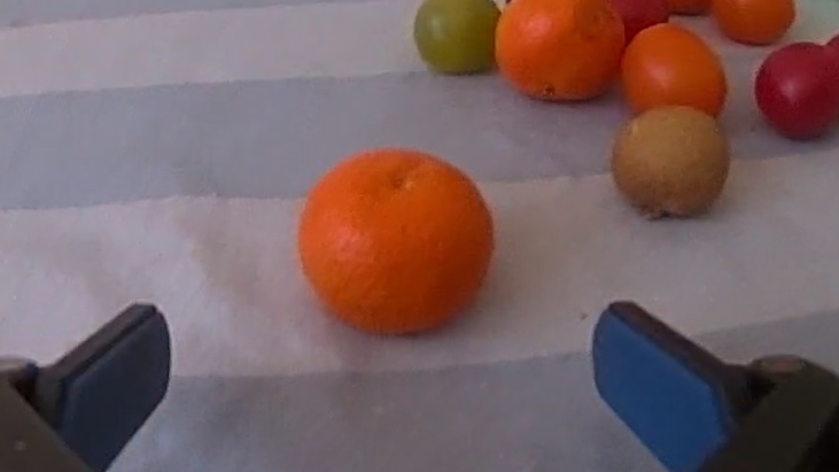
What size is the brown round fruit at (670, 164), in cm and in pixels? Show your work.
Actual span ≈ 2.7 cm
Endpoints: (670, 107), (670, 215)
Span in the image = 215 - 107 = 108 px
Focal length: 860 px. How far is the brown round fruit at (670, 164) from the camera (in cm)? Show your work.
Distance from the camera = focal length * actual span / span in the image = 860 * 2.7 / 108 = 21.5 cm
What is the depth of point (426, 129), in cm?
25.0
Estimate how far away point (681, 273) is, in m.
0.193
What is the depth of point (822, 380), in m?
0.091
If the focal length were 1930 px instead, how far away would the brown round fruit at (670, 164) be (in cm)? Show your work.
Distance from the camera = focal length * actual span / span in the image = 1930 * 2.7 / 108 = 48.2 cm
